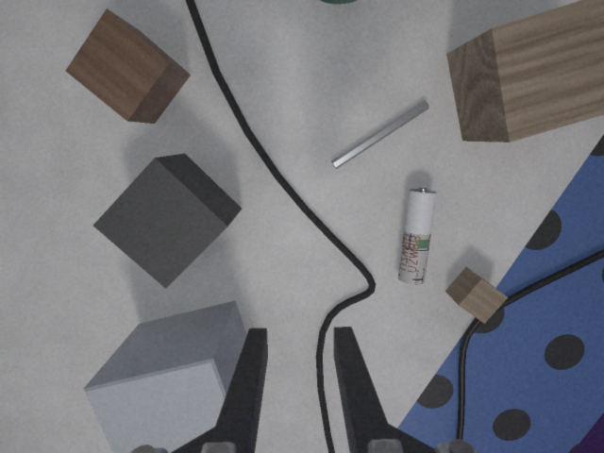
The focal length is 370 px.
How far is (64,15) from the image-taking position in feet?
0.578

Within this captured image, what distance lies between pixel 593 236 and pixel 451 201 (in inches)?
3.33

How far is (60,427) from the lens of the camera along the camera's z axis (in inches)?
9.13

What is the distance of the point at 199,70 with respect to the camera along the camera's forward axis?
0.598 feet

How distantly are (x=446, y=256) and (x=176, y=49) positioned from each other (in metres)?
0.180

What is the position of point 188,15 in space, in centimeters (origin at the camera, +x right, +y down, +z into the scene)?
(-5.5, -10.2, 17.7)

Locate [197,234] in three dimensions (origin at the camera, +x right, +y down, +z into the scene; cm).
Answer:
(-4.6, 0.4, 16.0)

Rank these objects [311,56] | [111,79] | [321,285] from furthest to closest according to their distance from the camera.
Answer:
1. [321,285]
2. [311,56]
3. [111,79]

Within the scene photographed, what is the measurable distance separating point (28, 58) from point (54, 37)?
1.7cm

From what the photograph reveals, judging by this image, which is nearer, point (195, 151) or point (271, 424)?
point (195, 151)

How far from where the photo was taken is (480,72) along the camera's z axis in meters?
0.155

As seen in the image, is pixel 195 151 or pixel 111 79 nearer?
pixel 111 79

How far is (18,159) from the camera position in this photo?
192 millimetres

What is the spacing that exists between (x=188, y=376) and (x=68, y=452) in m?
0.154

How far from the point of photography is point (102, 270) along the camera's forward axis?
0.207 m

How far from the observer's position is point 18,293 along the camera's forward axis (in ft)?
0.689

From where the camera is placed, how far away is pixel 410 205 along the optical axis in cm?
18.9
